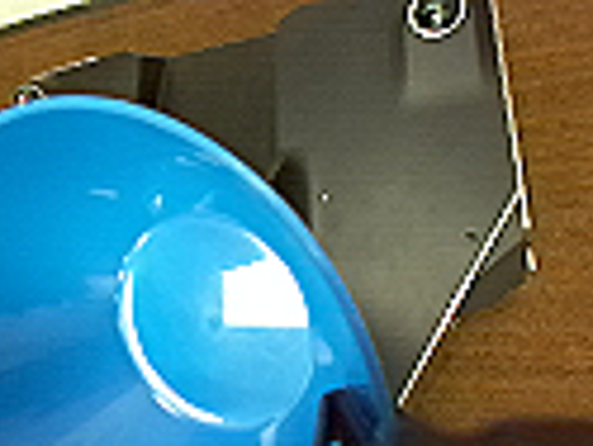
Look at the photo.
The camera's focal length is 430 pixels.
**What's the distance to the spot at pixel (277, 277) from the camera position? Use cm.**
17 cm, roughly.

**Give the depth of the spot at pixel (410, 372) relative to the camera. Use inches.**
Maybe 14 in.

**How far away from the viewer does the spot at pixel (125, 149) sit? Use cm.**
I'd say 16 cm.

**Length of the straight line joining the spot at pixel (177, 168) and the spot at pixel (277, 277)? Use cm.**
It's about 6 cm.

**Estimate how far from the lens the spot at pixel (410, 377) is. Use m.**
Its depth is about 0.36 m.

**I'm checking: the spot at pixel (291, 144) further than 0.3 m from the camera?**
Yes

